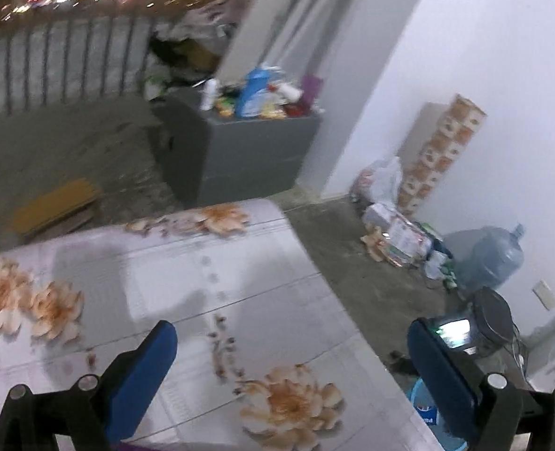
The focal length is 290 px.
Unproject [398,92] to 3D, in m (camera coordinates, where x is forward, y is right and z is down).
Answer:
(1.171, 0.557, -0.637)

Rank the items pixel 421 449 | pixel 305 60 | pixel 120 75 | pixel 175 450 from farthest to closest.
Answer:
pixel 120 75 → pixel 305 60 → pixel 421 449 → pixel 175 450

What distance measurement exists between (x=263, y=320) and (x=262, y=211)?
18.2 cm

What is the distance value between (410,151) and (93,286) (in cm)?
166.0

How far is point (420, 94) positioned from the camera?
4.195 ft

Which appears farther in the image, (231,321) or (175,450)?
(231,321)

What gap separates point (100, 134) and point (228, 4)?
97.4 centimetres

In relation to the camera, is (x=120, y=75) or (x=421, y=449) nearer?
(x=421, y=449)

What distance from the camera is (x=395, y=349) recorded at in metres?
0.92

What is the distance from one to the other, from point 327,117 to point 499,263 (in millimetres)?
1104

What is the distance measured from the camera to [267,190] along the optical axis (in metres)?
1.30

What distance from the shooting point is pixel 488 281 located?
1.14 m

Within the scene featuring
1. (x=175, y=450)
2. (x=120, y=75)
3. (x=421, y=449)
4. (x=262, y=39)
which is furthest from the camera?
(x=120, y=75)

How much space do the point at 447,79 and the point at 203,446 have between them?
1806 mm

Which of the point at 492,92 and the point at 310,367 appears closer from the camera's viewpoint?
the point at 310,367

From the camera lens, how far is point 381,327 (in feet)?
3.21

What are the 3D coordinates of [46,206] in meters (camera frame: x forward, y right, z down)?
(0.671, -0.705, -0.070)

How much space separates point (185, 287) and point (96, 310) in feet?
0.36

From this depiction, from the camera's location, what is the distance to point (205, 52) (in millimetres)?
1205

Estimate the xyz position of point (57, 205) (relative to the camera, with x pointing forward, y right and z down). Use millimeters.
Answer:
(692, -675, -73)

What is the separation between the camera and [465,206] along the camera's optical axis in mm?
1368

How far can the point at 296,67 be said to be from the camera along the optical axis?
4.236 ft

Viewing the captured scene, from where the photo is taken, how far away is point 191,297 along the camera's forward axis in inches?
12.26
